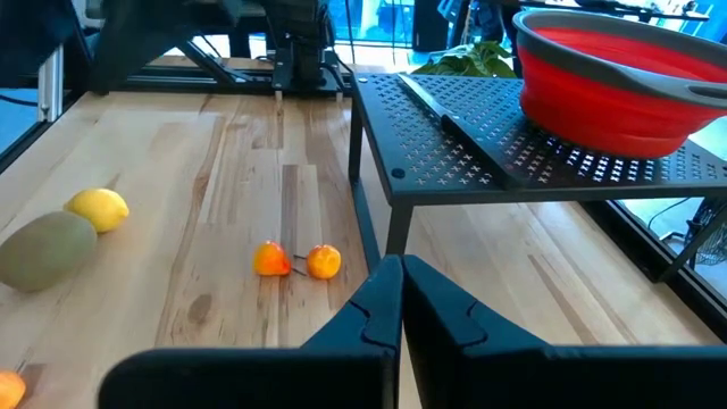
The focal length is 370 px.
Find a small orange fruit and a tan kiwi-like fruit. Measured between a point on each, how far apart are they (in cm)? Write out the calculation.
Small orange fruit: at (324, 256), depth ≈ 34.2 cm
Tan kiwi-like fruit: at (49, 248), depth ≈ 29.8 cm
Difference across the image ≈ 22.0 cm
Depth difference = 34.2 - 29.8 = 4.4 cm
Total distance = √(difference across the image² + depth difference²) = √(22.0² + 4.4²) = 22.4 cm
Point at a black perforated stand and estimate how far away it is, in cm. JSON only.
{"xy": [433, 170], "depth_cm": 27.0}
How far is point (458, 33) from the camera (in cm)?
252.9
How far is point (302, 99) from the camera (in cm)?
65.5
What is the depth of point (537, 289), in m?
0.371
